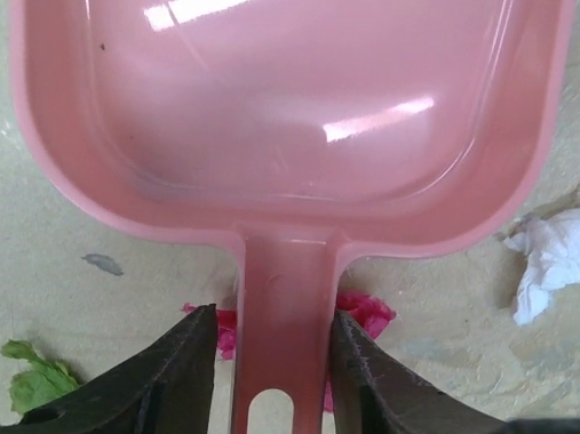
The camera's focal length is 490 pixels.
Is the green scrap on the gripper's right or left side? Answer in JSON. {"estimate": "left"}
Straight-line distance, gripper fingertips to the pink dustpan, in cm? Round it. Answer in JSON. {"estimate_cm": 6}
